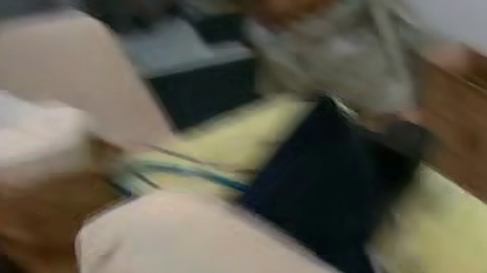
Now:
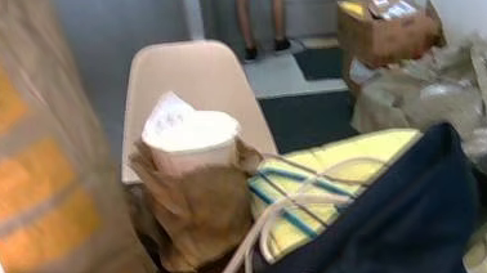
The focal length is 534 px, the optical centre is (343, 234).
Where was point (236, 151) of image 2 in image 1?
[91, 151]
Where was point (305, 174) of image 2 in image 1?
[188, 164]
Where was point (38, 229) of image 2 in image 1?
out of view
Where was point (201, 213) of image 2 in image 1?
[51, 233]
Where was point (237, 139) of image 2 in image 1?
[91, 137]
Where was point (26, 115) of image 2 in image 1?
out of view
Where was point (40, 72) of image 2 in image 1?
out of view
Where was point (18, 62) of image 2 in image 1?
out of view
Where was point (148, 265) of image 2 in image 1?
out of view
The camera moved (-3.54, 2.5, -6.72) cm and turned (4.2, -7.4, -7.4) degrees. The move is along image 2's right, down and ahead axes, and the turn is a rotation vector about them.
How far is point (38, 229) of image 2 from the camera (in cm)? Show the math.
In image 1: out of view, so can't triangulate
Estimated depth ≈ 39.2 cm
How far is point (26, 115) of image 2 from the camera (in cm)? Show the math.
In image 1: out of view, so can't triangulate
Estimated depth ≈ 36.8 cm
